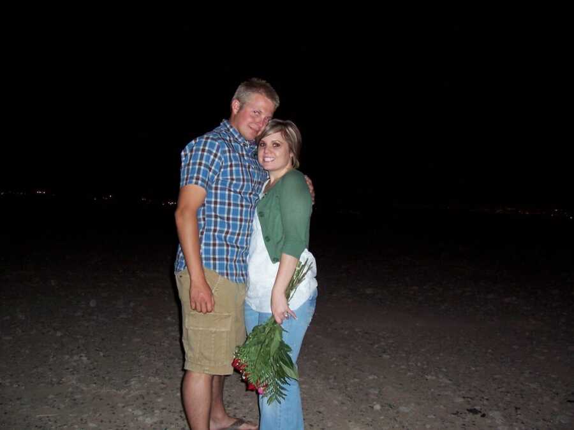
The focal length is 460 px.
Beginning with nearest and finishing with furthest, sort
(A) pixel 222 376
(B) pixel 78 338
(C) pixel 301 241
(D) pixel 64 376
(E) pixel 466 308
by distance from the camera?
(C) pixel 301 241, (A) pixel 222 376, (D) pixel 64 376, (B) pixel 78 338, (E) pixel 466 308

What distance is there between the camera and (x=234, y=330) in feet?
8.18

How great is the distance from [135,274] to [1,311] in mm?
2485

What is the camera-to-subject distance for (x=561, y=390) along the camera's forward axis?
3826mm

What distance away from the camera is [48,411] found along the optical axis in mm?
3252

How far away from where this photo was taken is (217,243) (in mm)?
2393

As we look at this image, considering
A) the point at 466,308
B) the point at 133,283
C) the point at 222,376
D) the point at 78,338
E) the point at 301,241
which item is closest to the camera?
the point at 301,241

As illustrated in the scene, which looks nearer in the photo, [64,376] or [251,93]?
[251,93]

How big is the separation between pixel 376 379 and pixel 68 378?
2587mm

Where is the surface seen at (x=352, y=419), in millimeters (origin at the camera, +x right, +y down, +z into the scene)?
(471, 1474, 3318)

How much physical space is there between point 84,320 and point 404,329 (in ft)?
12.3

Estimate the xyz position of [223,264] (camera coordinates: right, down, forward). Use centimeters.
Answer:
(-33, 26, 241)

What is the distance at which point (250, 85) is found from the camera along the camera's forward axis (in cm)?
254

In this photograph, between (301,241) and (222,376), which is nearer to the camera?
(301,241)

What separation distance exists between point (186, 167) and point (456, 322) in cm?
450

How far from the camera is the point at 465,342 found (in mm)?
4945

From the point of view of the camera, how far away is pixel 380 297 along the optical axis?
22.4 feet

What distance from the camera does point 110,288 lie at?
6945 mm

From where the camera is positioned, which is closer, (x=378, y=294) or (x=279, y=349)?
(x=279, y=349)

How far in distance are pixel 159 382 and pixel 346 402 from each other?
154cm

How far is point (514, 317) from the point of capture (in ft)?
19.3

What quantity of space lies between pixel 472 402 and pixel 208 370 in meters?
2.28

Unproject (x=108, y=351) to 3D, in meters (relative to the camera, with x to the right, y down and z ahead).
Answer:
(-1.74, 1.32, 4.47)
